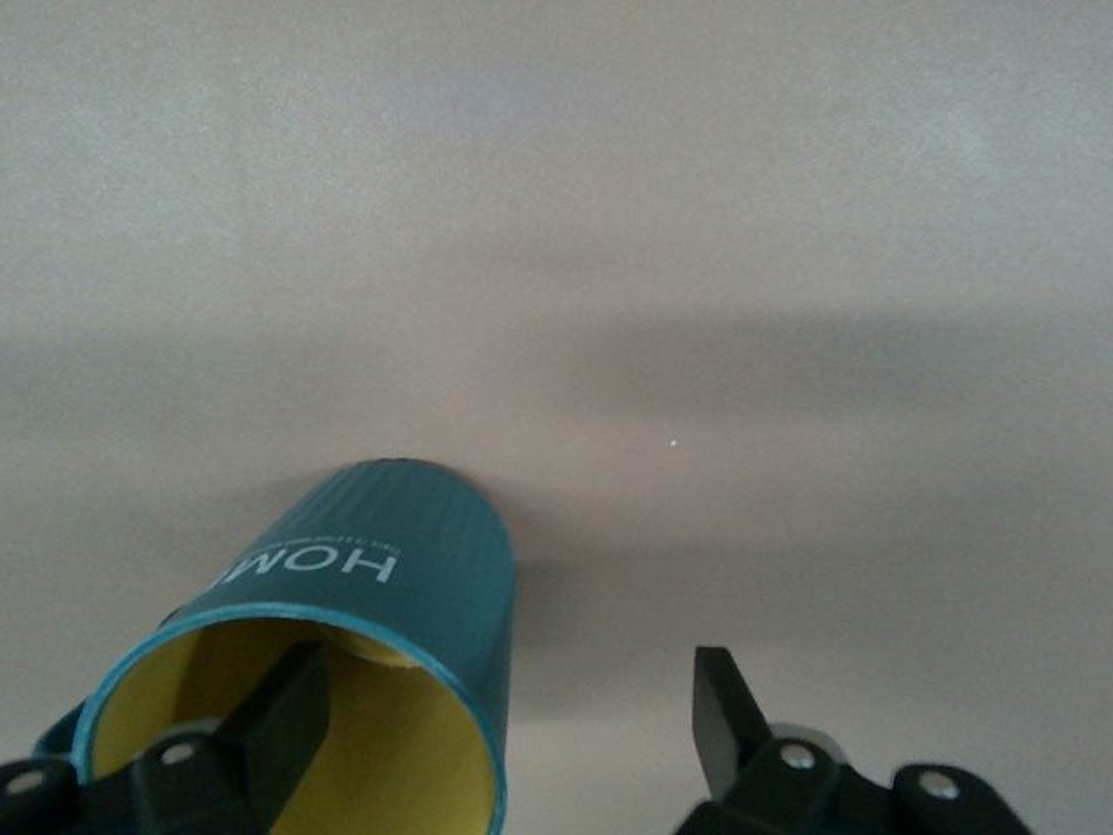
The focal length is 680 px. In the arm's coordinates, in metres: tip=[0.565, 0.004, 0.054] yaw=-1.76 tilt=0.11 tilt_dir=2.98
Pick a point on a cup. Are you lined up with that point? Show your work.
Cup: pixel (374, 564)
Where the gripper would land: (516, 665)
Gap right in the picture ≈ -0.029 m
Gap up in the picture ≈ 0.034 m
Picture right, in the arm's axes = (cos(yaw), sin(yaw)) = (cos(-1.76), sin(-1.76)) = (-0.188, -0.982)
Picture up, in the arm's axes = (-sin(yaw), cos(yaw)) = (0.982, -0.188)
Move = gap right · picture right + gap up · picture up = -0.029 · (-0.188, -0.982) + 0.034 · (0.982, -0.188) = (0.039, 0.022) m
New position = tip + move = (0.565, 0.004) + (0.039, 0.022) = (0.604, 0.026) m
Length of the move = √(0.039² + 0.022²) = 0.045 m
Lined up (within 0.02 m)? 0.045 ≥ 0.02, so no
